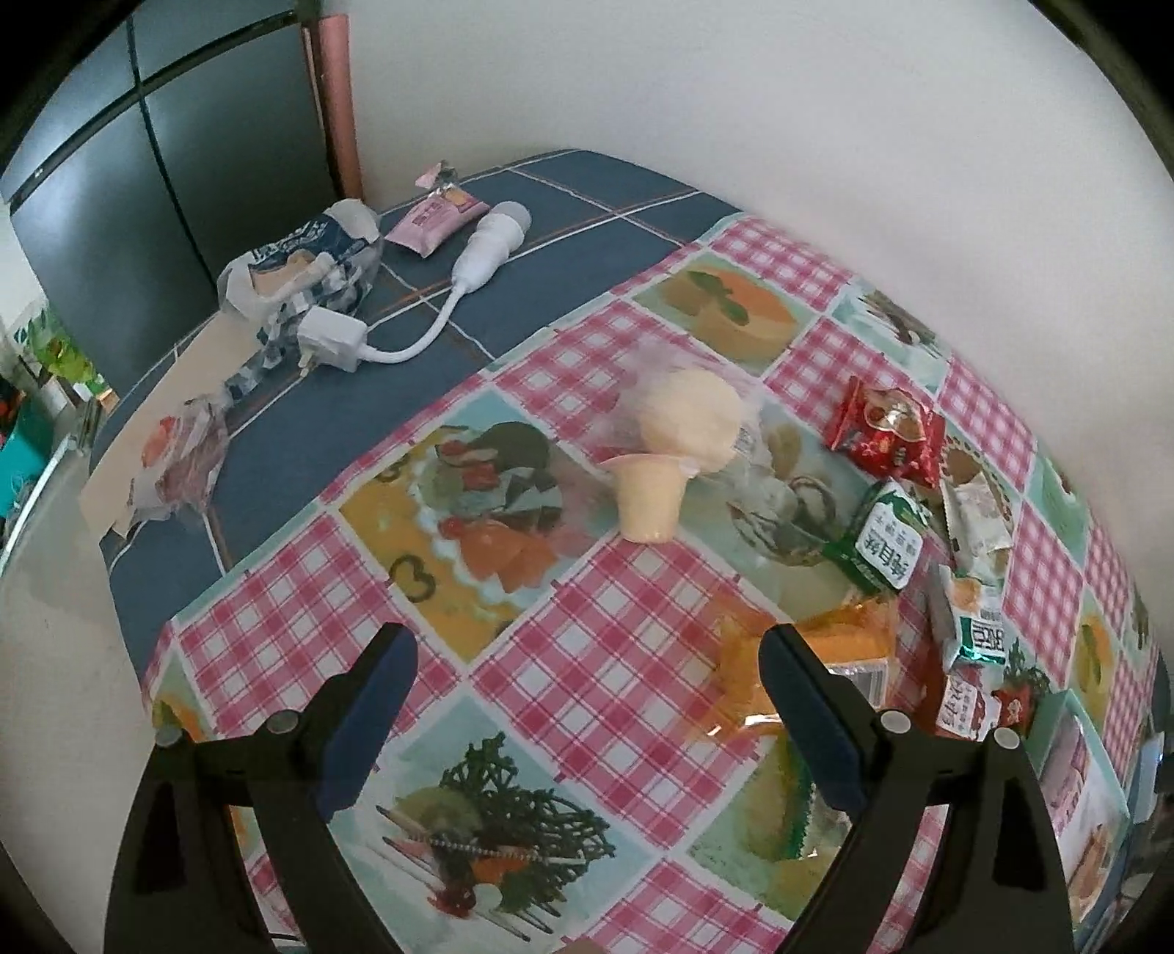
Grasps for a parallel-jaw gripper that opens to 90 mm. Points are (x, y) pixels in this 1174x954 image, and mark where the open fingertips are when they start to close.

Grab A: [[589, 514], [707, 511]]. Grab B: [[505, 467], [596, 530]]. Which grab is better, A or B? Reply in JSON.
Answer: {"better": "A", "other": "misses"}

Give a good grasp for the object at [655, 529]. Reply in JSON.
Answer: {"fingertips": [[597, 535], [701, 485]]}

